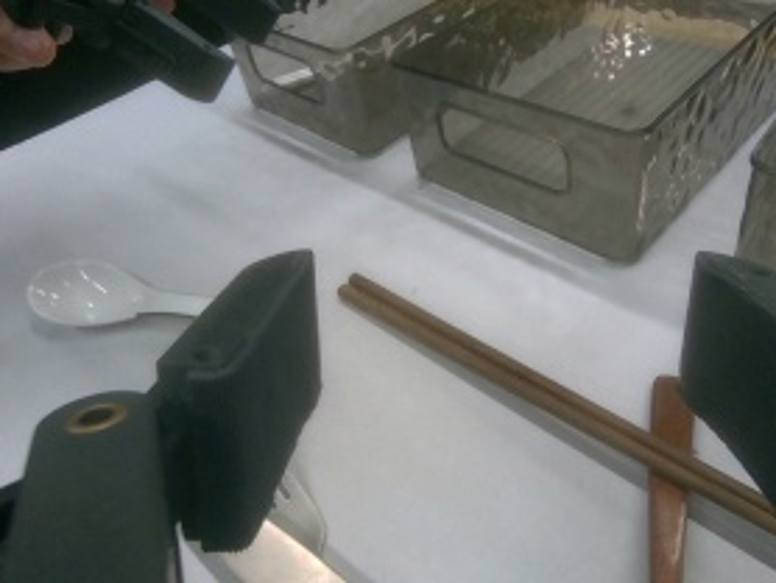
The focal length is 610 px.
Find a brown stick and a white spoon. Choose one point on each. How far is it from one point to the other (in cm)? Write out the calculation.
Brown stick: pixel (361, 294), depth ≈ 30.1 cm
White spoon: pixel (82, 294), depth ≈ 32.4 cm
Gap across the image ≈ 15.3 cm
Depth gap = 32.4 − 30.1 = 2.3 cm
Distance = √(gap across the image² + depth gap²) = √(15.3² + 2.3²) = 15.5 cm
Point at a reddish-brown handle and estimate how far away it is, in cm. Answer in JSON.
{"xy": [662, 511], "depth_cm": 20.1}
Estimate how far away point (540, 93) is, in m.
0.431
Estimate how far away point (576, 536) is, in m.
0.208
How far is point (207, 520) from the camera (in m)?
0.069
